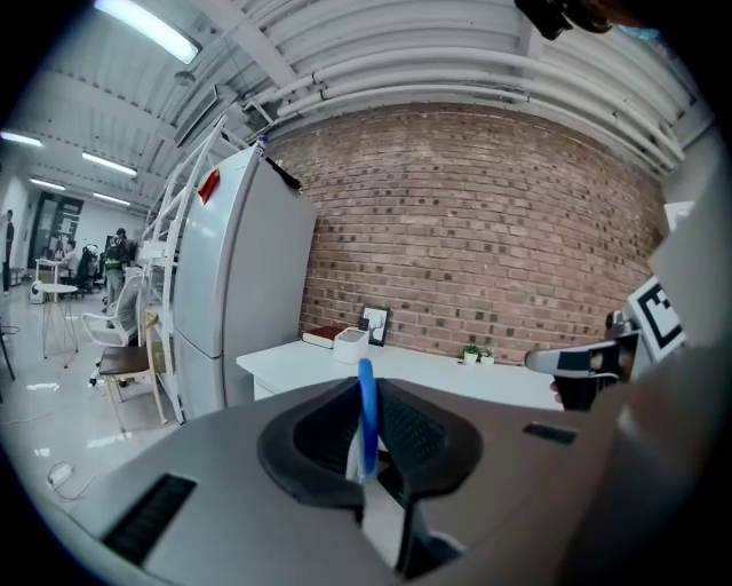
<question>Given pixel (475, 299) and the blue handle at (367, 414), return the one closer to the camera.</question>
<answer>the blue handle at (367, 414)</answer>
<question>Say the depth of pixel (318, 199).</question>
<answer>approx. 112.7 cm</answer>
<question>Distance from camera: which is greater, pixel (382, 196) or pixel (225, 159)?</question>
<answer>pixel (382, 196)</answer>
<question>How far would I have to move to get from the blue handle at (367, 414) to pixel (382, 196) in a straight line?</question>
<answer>approx. 111.1 cm</answer>
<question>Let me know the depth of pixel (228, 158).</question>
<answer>approx. 54.0 cm</answer>
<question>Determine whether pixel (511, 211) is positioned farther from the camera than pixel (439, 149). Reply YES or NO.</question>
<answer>NO</answer>
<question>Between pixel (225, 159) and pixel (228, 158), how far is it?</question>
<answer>approx. 2.0 cm</answer>
